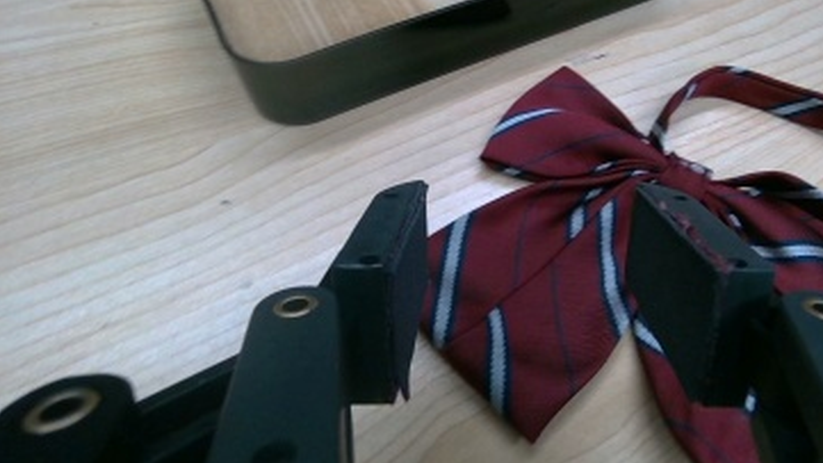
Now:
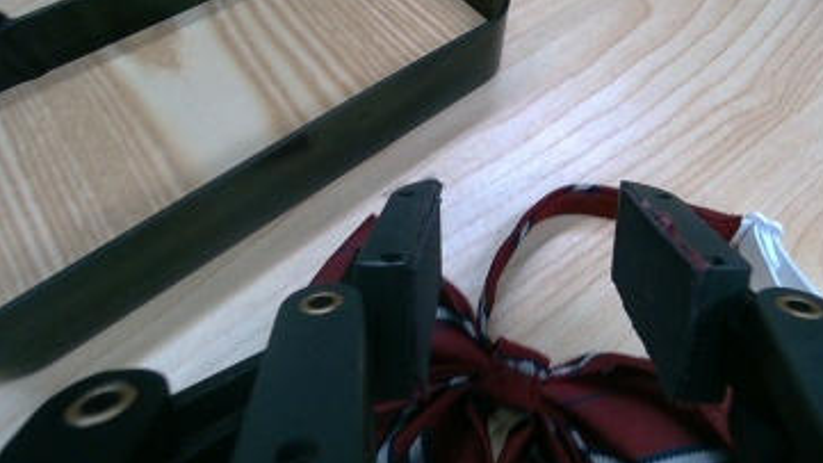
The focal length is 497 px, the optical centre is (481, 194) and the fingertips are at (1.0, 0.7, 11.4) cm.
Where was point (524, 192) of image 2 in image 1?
[681, 77]
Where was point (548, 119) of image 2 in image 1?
[701, 33]
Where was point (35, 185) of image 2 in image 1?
[316, 1]
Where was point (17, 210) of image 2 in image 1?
[304, 14]
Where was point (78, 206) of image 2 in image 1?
[347, 19]
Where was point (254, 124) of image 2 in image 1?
out of view
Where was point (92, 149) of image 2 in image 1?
out of view
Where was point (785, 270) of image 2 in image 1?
out of view
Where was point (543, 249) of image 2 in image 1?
[697, 116]
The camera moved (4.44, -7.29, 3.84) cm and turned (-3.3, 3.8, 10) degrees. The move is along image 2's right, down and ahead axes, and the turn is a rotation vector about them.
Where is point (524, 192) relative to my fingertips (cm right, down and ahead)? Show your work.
In image 1: (681, 77)
Lens distortion: small
Corrected for the turn = (681, 77) rotated by (3.3, -3.8, -10) degrees = (621, 19)
Disparity in y = 19 - 192 = -173 px
Pixels from centre = 19 - 194 = -175 px
Depth = (focal length × move down - pixels from centre × move ahead) / disparity = (497 × (-7.29) - (-175) × 3.84) / (-173) = (-3623.13 - (-672)) / (-173) = -2951.13 / (-173) = 17.1 cm
Right of the camera = (x - centre x) × depth / focal length = (524 - 481) × 17.1 / 497 = 1.5 cm
Down from the camera = (y - centre y) × depth / focal length = (192 - 194) × 17.1 / 497 = -0.1 cm
Offset = (right, down, depth) - fingertips = (1.5, -0.1, 17.1) - (1.0, 0.7, 11.4) = (0.5, -0.8, 5.7) cm
Would closing now pinch that exact spot? no
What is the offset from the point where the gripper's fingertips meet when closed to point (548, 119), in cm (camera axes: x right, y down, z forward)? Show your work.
In image 1: (701, 33)
Lens distortion: small
Corrected for the turn = (701, 33) rotated by (3.3, -3.8, -10) degrees = (634, -28)
Disparity in y = -28 - 119 = -147 px
Pixels from centre = -28 - 194 = -222 px
Depth = (focal length × move down - pixels from centre × move ahead) / disparity = (497 × (-7.29) - (-222) × 3.84) / (-147) = (-3623.13 - (-852.48)) / (-147) = -2770.65 / (-147) = 18.8 cm
Right of the camera = (x - centre x) × depth / focal length = (548 - 481) × 18.8 / 497 = 2.5 cm
Down from the camera = (y - centre y) × depth / focal length = (119 - 194) × 18.8 / 497 = -2.8 cm
Offset = (right, down, depth) - fingertips = (2.5, -2.8, 18.8) - (1.0, 0.7, 11.4) = (1.5, -3.5, 7.4) cm
Would closing now pinch that exact spot? no
